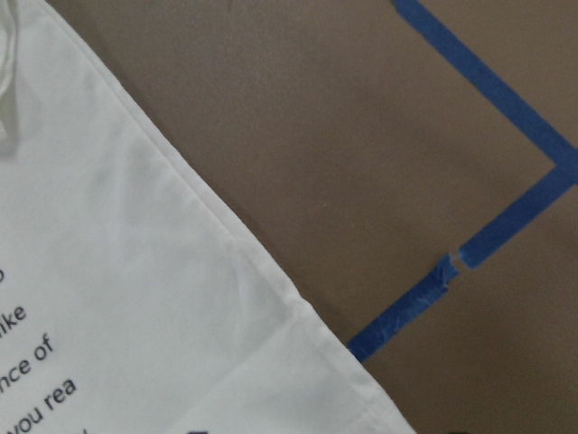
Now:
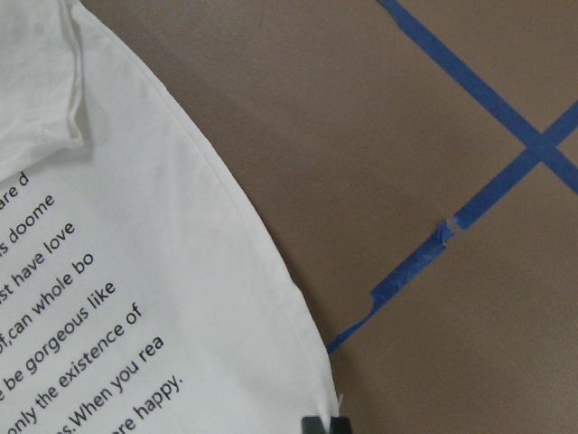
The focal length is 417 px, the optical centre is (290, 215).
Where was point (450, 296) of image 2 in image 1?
[451, 354]
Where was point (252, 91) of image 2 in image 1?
[215, 84]
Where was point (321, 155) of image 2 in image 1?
[294, 164]
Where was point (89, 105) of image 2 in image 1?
[21, 94]
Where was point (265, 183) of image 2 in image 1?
[224, 198]
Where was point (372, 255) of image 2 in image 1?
[353, 295]
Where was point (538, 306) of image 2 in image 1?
[567, 374]
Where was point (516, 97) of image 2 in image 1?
[543, 101]
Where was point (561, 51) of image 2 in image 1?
out of view
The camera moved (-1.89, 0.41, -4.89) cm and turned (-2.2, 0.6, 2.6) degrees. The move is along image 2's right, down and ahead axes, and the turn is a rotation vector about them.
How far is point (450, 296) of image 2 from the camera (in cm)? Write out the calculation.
In image 1: (451, 354)
Lens distortion: small
Without the rotation = (451, 354) rotated by (2.2, -0.6, -2.6) degrees = (450, 329)
Shift in y = 329 - 296 = 33 px
Pixels from centre = 329 - 215 = 114 px
Depth = (focal length * move down - pixels from centre * move ahead) / shift = (417 * 0.41 - 114 * (-4.89)) / 33 = (170.97 - (-557.46)) / 33 = 728.43 / 33 = 22.1 cm
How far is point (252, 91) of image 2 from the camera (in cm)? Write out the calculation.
In image 1: (215, 84)
Lens distortion: small
Without the rotation = (215, 84) rotated by (2.2, -0.6, -2.6) degrees = (203, 70)
Shift in x = 203 - 252 = -49 px
Pixels from centre = 203 - 290 = -87 px
Depth = (focal length * move right - pixels from centre * move ahead) / shift = (417 * (-1.89) - (-87) * (-4.89)) / (-49) = (-788.13 - 425.43) / (-49) = -1213.56 / (-49) = 24.8 cm
